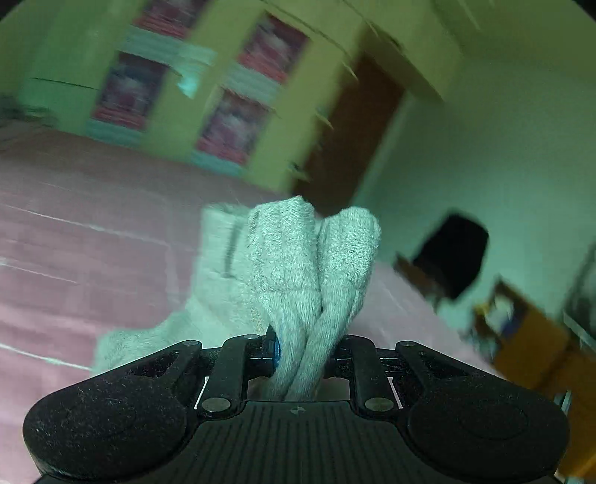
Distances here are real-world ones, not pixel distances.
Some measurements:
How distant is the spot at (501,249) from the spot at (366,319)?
Approx. 197.4 cm
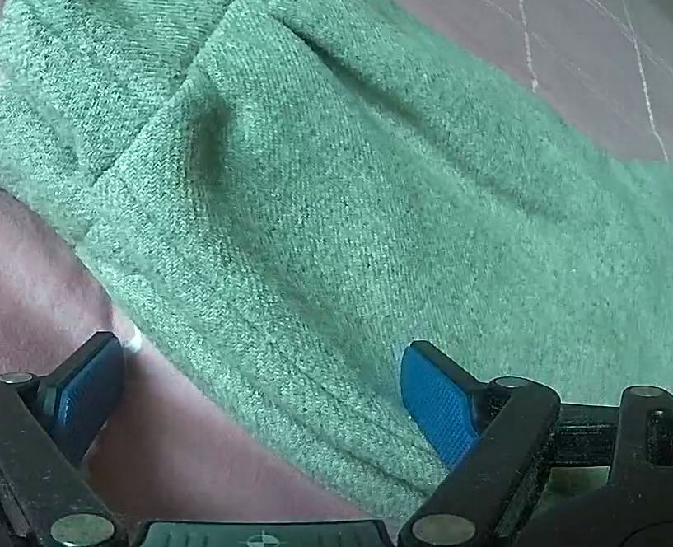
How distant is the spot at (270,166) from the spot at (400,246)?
Approx. 4.6 cm
